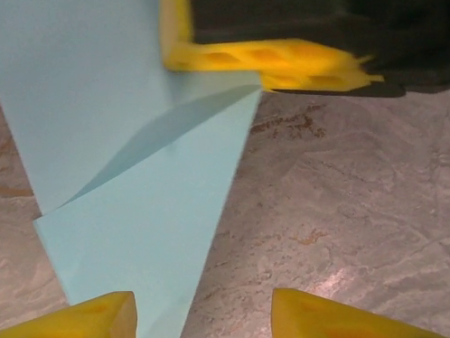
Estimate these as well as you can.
1. Operator question: how far should I jog the arm left/right and up/down to center on the paper at (129,144)?
A. 0.026 meters right; 0.027 meters up
B. 0.026 meters left; 0.027 meters down
C. 0.026 meters left; 0.027 meters up
D. 0.026 meters right; 0.027 meters down
C
2. fingertips to the paper at (129,144), forward component along the tool axis only?
A. 0.052 meters
B. 0.096 meters
A
